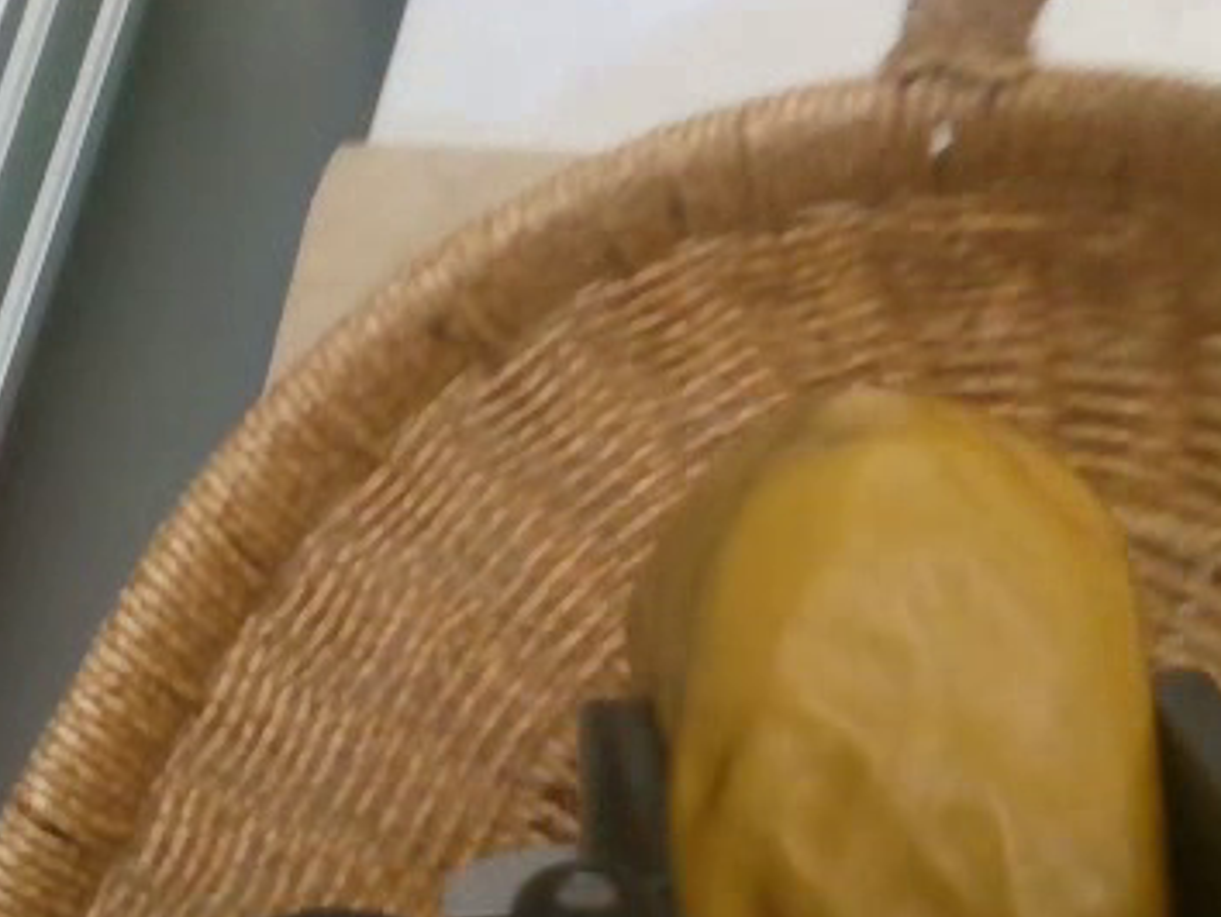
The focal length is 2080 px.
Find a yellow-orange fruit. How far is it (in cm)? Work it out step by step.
Pixel: (926, 763)
Edge pixels: (668, 787), (1155, 737)
Size in pixels = √((1155 − 668)² + (787 − 737)²) = 490 px
Physical size ≈ 3.9 cm
Distance from the camera = focal length × physical size / size in pixels = 2080 × 3.9 / 490 = 16.6 cm
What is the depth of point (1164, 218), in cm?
30.7
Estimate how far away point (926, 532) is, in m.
0.17
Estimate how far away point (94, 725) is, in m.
0.32
